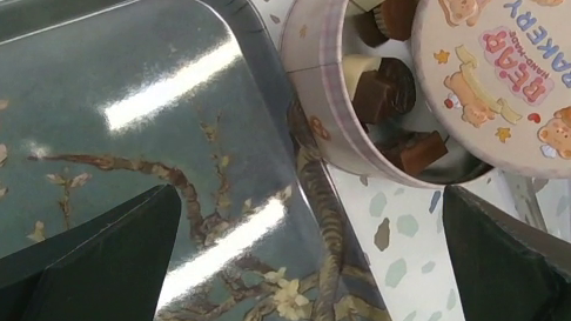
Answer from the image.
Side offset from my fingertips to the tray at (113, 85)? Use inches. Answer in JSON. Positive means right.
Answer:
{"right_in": -3.6}
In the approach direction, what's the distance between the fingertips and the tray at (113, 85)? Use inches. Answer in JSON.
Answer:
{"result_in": 2.8}
